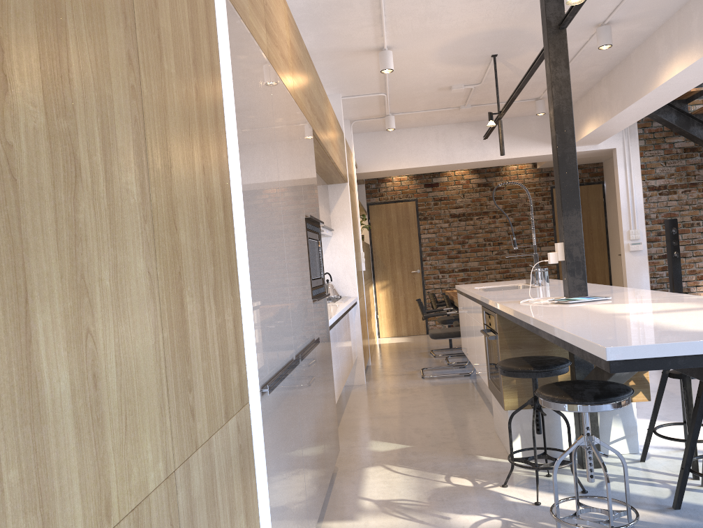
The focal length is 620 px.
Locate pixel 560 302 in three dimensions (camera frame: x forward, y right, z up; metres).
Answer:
(2.97, 1.00, -0.18)

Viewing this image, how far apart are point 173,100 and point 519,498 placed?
250 centimetres

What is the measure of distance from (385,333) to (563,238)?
6608 mm

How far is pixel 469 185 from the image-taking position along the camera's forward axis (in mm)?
9635

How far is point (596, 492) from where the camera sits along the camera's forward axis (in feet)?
9.64

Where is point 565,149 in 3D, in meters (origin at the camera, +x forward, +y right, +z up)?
(3.26, 1.12, 0.60)

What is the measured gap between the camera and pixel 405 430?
430 cm

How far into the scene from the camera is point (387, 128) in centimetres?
707

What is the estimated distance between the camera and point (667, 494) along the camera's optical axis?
112 inches

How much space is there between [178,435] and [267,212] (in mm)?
1093

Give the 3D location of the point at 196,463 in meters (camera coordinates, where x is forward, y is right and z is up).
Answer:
(1.23, -0.31, -0.40)

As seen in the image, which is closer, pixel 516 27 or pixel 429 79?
pixel 516 27

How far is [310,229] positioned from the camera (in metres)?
3.22

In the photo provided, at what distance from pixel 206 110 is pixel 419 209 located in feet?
27.3

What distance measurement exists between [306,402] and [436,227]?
7.34 metres

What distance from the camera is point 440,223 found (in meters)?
9.67

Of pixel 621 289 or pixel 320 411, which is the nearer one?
pixel 320 411

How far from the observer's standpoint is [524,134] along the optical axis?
7844 millimetres

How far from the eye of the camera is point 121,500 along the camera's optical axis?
0.90 m

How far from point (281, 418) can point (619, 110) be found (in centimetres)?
522

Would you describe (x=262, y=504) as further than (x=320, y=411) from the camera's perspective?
No

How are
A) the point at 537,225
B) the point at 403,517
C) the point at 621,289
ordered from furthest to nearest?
the point at 537,225
the point at 621,289
the point at 403,517

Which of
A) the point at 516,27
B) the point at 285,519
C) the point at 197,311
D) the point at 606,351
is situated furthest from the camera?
the point at 516,27
